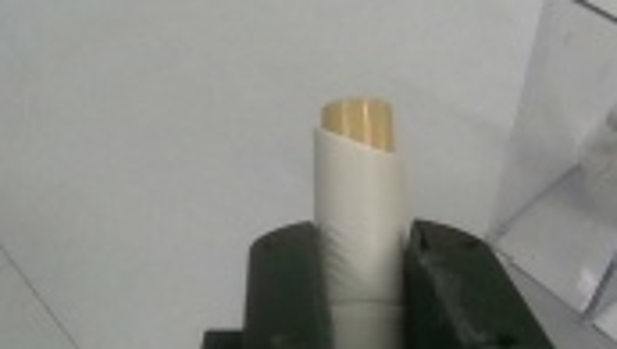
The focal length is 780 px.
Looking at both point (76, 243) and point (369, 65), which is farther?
point (369, 65)

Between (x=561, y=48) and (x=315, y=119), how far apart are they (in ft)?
0.410

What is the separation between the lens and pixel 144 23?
13.31 inches

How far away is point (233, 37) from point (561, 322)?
0.178 metres

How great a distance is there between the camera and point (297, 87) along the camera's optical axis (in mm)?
310

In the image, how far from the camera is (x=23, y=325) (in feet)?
0.782

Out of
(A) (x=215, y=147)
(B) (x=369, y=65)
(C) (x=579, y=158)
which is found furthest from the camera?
(B) (x=369, y=65)

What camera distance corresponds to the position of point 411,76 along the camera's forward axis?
1.025ft

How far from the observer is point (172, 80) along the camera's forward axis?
1.030 feet

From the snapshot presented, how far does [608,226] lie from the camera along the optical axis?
206 mm

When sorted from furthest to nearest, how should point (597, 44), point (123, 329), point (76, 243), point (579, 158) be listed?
point (76, 243), point (123, 329), point (579, 158), point (597, 44)

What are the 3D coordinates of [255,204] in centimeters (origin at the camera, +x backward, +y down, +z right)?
(-27.0, 1.1, -1.9)

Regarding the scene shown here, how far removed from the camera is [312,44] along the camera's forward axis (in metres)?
0.327

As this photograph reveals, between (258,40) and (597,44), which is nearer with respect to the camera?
(597,44)

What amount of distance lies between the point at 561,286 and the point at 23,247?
0.577ft

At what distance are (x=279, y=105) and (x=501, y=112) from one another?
0.084m

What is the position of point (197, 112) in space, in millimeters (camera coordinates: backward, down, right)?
(-301, -24, -43)

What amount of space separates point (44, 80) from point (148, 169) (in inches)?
2.70

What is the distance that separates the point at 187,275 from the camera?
250mm

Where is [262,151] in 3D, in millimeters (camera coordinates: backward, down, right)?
(-287, -8, -17)

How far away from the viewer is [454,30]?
1.090 feet

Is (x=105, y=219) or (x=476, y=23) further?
(x=476, y=23)

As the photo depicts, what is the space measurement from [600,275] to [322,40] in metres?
0.157
